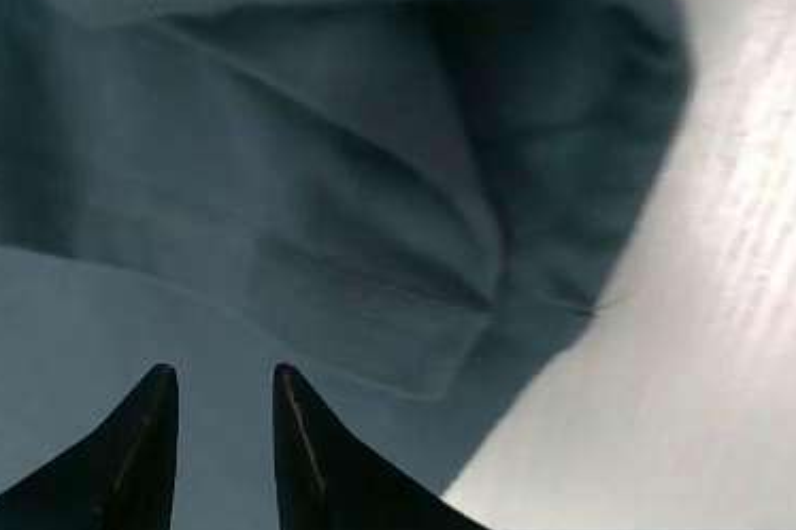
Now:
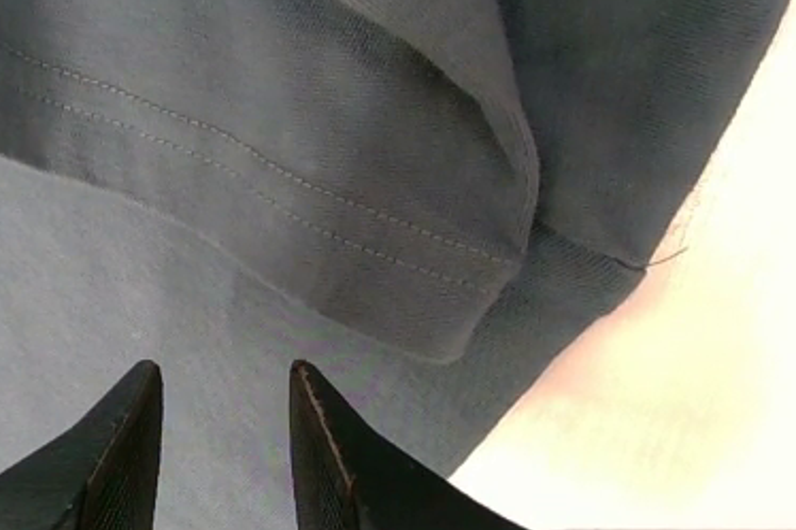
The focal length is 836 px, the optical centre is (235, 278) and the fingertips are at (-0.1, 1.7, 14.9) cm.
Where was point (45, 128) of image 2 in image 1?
[71, 224]
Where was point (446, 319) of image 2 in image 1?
[432, 362]
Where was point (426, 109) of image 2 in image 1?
[402, 197]
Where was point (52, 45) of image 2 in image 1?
[73, 153]
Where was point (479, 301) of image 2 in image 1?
[459, 346]
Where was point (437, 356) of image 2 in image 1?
[427, 393]
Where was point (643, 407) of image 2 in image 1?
[607, 424]
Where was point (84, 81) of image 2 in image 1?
[102, 181]
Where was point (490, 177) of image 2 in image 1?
[460, 249]
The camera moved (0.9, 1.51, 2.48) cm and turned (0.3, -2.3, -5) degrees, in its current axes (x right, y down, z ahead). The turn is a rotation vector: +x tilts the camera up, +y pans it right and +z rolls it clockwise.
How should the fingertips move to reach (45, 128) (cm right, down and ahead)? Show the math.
Same point in image 1: (71, 224)
Lens distortion: small
Corrected for the turn = (71, 224) rotated by (-0.3, 2.3, 5) degrees = (111, 216)
Parallax in y = 216 - 128 = 88 px
Pixels from centre = 216 - 278 = -62 px
Depth = (focal length * move down - pixels from centre * move ahead) / parallax = (836 * 1.51 - (-62) * 2.48) / 88 = (1262.36 - (-153.76)) / 88 = 1416.12 / 88 = 16.1 cm
Right of the camera = (x - centre x) * depth / focal length = (45 - 235) * 16.1 / 836 = -3.7 cm
Down from the camera = (y - centre y) * depth / focal length = (128 - 278) * 16.1 / 836 = -2.9 cm
From the fingertips = (right, down, depth) - fingertips = (-3.7, -2.9, 16.1) - (-0.1, 1.7, 14.9) = (-3.6, -4.6, 1.2) cm
Between the fingers? no
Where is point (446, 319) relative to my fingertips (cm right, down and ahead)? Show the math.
Same point in image 1: (432, 362)
Lens distortion: small
Corrected for the turn = (432, 362) rotated by (-0.3, 2.3, 5) degrees = (459, 386)
Parallax in y = 386 - 319 = 67 px
Pixels from centre = 386 - 278 = 108 px
Depth = (focal length * move down - pixels from centre * move ahead) / parallax = (836 * 1.51 - 108 * 2.48) / 67 = (1262.36 - 267.84) / 67 = 994.52 / 67 = 14.8 cm
Right of the camera = (x - centre x) * depth / focal length = (446 - 235) * 14.8 / 836 = 3.7 cm
Down from the camera = (y - centre y) * depth / focal length = (319 - 278) * 14.8 / 836 = 0.7 cm
From the fingertips = (right, down, depth) - fingertips = (3.7, 0.7, 14.8) - (-0.1, 1.7, 14.9) = (3.8, -1.0, -0.1) cm
Between the fingers? maybe
